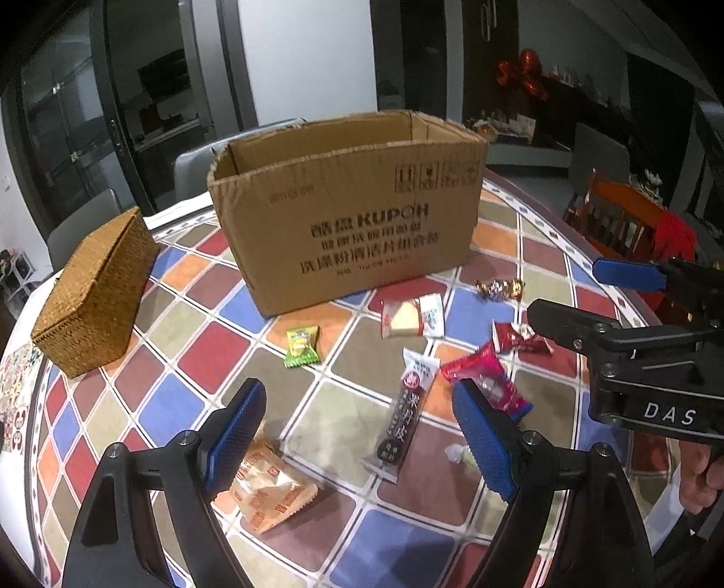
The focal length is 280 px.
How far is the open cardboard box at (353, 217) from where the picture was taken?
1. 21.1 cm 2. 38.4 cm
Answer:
1.
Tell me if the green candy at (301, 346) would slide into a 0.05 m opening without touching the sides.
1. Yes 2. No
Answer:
1.
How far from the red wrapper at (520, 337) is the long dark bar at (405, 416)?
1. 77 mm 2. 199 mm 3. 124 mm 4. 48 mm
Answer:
3.
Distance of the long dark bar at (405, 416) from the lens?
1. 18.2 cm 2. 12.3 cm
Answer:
1.
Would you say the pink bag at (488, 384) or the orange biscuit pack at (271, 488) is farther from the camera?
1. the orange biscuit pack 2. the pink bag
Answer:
2.
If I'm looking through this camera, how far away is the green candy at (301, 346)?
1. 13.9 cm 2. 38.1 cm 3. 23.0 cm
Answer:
3.
